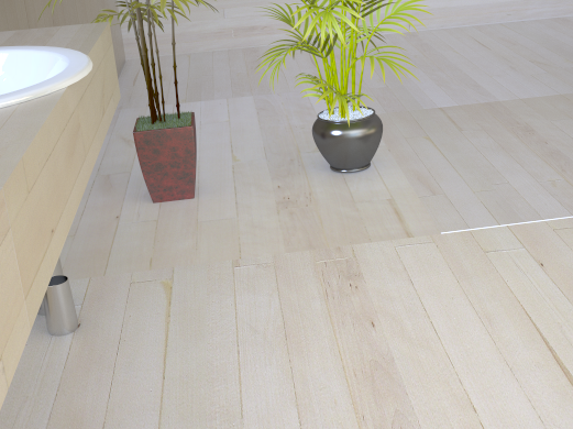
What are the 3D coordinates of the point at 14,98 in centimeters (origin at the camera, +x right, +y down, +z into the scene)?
(-40, -17, 149)

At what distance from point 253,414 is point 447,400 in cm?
40

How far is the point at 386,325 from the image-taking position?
2378mm

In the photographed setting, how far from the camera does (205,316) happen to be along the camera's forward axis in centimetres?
253

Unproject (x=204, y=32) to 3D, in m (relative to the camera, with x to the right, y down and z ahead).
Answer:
(-0.63, -1.40, 7.48)

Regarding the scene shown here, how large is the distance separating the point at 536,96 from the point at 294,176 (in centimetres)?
232

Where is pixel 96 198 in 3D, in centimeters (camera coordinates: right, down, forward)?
(-67, -6, 353)

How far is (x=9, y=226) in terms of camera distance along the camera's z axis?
1110mm

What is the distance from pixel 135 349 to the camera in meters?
2.40

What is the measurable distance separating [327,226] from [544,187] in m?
1.31

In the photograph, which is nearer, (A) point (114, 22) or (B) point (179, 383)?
(B) point (179, 383)

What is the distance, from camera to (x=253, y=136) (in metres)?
4.10

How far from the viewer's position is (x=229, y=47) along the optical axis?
7530 mm

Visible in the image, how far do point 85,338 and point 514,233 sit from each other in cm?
124

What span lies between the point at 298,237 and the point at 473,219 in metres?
0.98

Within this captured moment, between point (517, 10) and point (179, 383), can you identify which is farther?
point (517, 10)

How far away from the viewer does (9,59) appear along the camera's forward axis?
1.90 m

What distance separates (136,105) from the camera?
19.8 feet

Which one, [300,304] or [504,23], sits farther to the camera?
[504,23]

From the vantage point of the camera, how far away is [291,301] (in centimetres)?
256

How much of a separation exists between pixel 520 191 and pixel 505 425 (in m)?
2.13

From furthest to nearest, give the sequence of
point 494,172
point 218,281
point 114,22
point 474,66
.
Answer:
point 114,22 → point 474,66 → point 494,172 → point 218,281

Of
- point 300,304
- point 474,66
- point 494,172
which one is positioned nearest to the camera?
point 300,304
